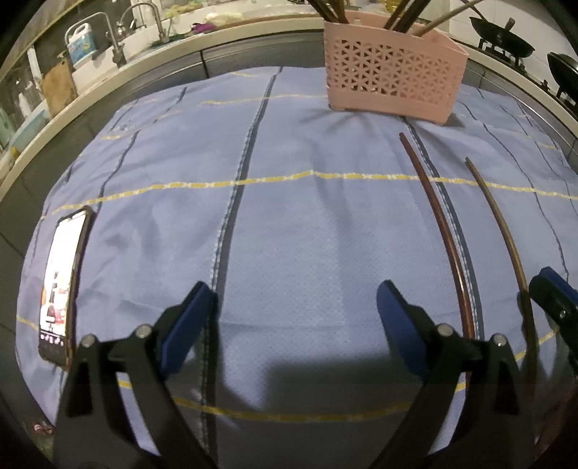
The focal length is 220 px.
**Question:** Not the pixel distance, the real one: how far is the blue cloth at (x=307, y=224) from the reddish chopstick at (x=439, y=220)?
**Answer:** 95mm

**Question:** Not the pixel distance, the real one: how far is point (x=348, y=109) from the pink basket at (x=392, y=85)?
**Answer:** 60mm

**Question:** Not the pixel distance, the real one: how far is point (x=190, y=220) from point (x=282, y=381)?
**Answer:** 117mm

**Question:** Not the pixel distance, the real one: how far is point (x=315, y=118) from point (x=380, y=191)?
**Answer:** 111mm

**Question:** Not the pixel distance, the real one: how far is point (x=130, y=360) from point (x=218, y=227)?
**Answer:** 101mm

